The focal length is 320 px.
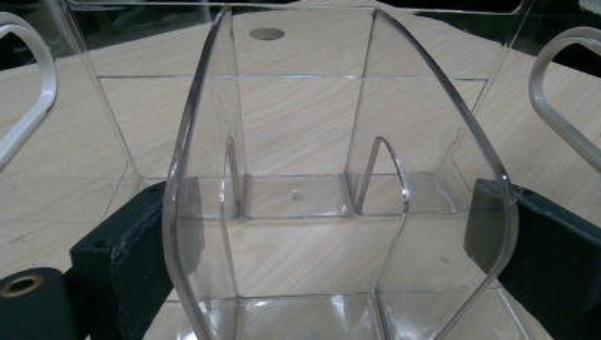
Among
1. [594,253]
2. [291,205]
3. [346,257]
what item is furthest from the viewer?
[291,205]

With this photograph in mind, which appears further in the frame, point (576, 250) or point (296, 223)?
point (296, 223)

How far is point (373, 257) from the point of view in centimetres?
20.6

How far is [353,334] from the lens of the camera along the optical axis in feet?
0.565

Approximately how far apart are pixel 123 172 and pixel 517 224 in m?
0.253

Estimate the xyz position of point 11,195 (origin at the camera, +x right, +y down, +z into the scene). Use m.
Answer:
(-0.212, 0.019, 0.237)

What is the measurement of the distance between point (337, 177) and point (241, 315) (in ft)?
0.405

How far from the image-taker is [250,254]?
20.5 centimetres

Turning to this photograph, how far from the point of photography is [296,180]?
0.825ft

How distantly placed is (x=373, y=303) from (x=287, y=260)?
0.057 m

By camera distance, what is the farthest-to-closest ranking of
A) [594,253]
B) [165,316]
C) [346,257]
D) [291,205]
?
[291,205]
[346,257]
[165,316]
[594,253]

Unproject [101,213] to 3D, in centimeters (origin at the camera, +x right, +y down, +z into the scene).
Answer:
(-13.6, 2.9, 22.0)

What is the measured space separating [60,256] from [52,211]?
42 millimetres

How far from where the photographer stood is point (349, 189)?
0.245 meters

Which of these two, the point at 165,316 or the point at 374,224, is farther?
the point at 374,224

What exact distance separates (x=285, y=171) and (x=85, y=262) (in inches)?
7.99

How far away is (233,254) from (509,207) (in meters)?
0.166

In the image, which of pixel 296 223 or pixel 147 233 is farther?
pixel 296 223

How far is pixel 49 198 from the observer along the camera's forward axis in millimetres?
234

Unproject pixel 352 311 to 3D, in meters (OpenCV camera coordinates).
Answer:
(0.029, 0.080, 0.181)

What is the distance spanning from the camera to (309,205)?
234 mm

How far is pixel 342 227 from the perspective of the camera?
0.725 ft

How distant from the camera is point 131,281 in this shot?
62mm
